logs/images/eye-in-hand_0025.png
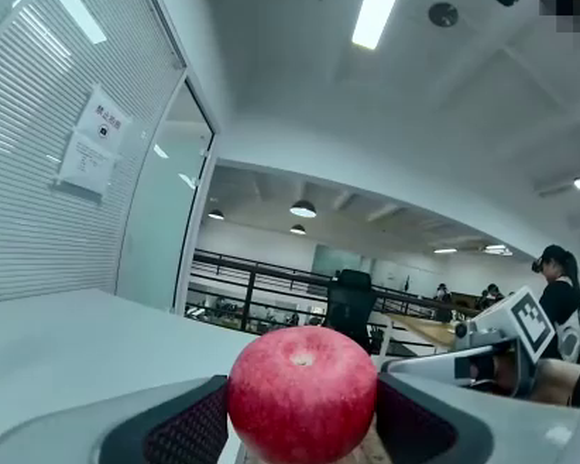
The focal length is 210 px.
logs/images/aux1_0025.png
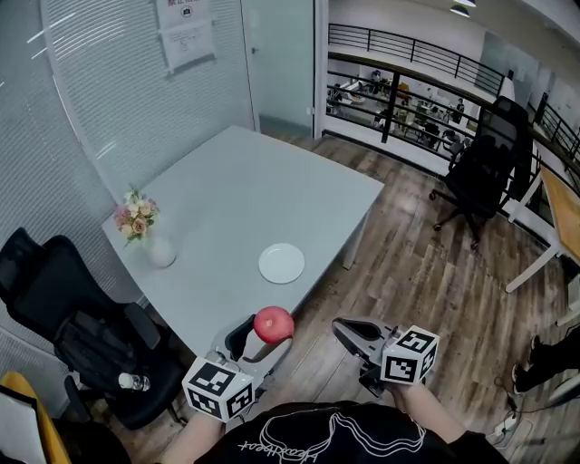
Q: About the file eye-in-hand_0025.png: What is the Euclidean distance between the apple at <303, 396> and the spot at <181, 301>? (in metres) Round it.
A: Somewhere around 2.5 m.
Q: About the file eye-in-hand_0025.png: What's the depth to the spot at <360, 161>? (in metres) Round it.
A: It's roughly 2.5 m from the lens.
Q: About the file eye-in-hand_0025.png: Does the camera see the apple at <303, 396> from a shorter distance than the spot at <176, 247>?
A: yes
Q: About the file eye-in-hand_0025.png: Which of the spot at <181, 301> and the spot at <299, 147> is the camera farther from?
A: The spot at <299, 147>.
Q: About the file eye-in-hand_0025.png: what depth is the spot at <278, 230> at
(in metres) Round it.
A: It's 4.5 m away.
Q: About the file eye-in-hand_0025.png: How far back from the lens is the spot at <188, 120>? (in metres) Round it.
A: The depth is 1.8 m.
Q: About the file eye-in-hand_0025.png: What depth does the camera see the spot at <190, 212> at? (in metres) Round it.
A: I'd say 2.2 m.
